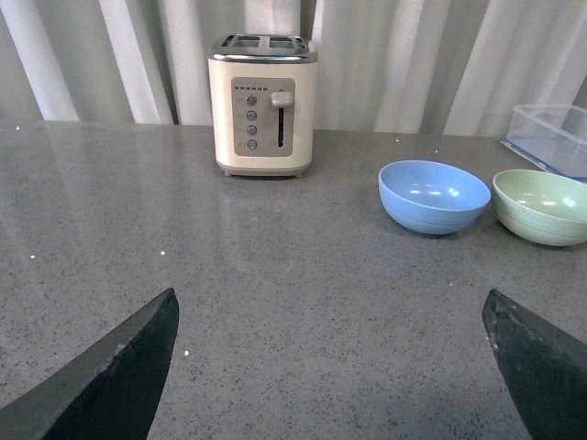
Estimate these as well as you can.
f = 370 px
### So how far away from us is the spot at (415,236) in this picture in cm?
45.4

### Find the distance between the spot at (463,201) and the camera. Measure in cm.
48.1

### Guess how far the spot at (397,254) is from the lens. Measure in cm.
42.4

### Which one is closer to the lens, the spot at (249,19) or the spot at (38,264), in this image?
spot at (38,264)

